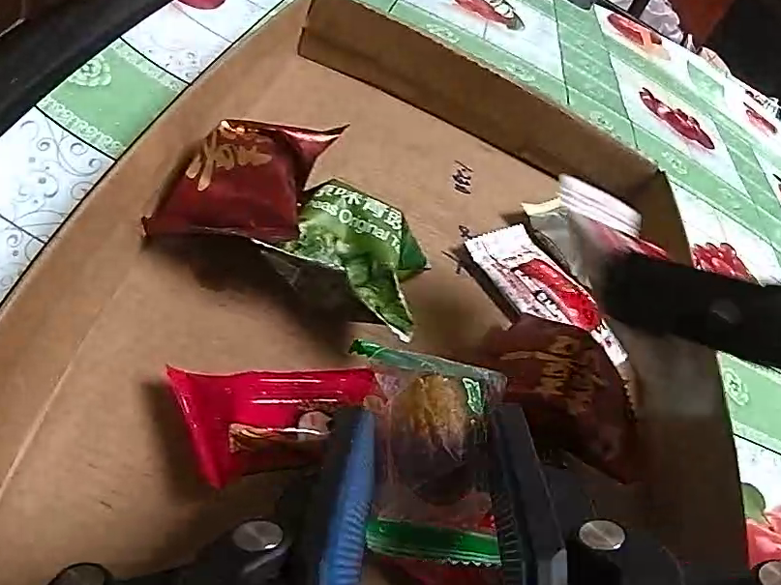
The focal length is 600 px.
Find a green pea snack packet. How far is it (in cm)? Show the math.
Location: (348, 259)
Edge pixels: (325, 310), (378, 200)
Size in pixels = √((378 - 325)² + (310 - 200)²) = 122 px
Actual size ≈ 3.7 cm
Distance = focal length · actual size / size in pixels = 600 · 3.7 / 122 = 18.2 cm
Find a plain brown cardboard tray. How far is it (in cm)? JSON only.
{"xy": [52, 455], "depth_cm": 12.2}
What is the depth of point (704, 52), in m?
1.540
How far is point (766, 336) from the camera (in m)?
0.115
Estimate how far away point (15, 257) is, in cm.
14.9
